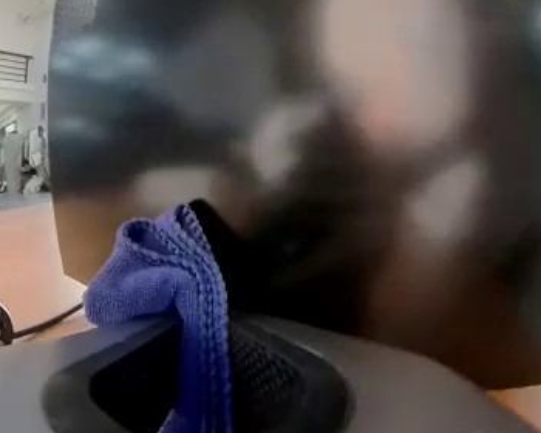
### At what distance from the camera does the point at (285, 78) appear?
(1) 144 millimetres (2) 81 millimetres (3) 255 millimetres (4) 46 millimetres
(2)

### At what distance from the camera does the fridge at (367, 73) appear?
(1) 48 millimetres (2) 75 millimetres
(2)

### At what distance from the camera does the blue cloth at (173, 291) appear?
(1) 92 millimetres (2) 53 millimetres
(1)

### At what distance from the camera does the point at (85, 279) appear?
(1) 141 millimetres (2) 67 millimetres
(1)

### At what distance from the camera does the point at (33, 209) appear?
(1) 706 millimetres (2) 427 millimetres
(2)

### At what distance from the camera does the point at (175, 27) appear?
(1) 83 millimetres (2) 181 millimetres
(1)

